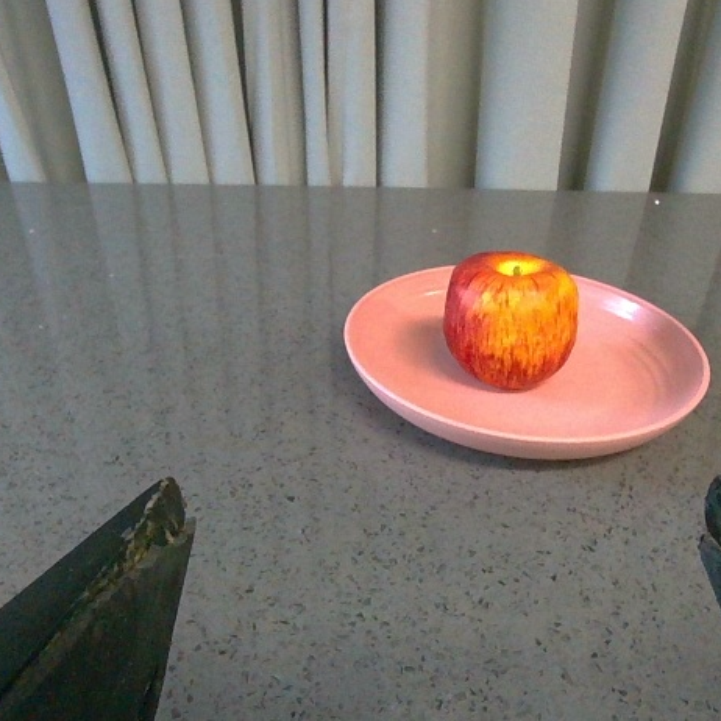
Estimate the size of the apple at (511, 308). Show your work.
Real span ≈ 7.3 cm
Opposite edges: (506, 387), (515, 252)
Apparent span = √((515 − 506)² + (387 − 252)²) = 135 px
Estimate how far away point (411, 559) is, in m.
0.24
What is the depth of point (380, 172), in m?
0.72
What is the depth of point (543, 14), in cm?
62.5
